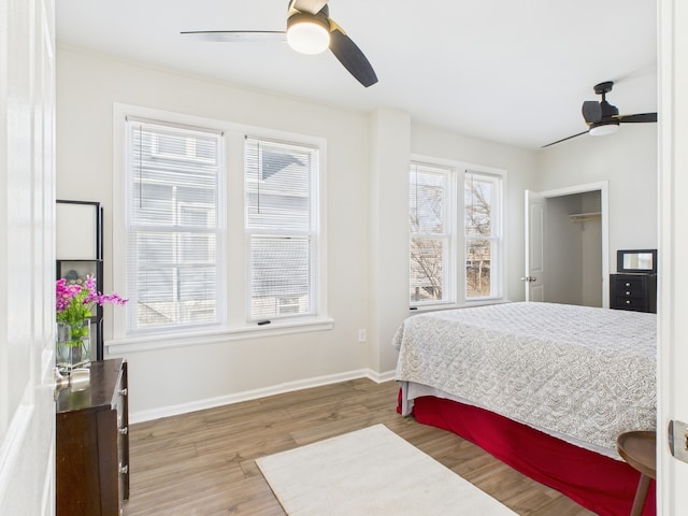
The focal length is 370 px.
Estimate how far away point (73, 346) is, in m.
1.733
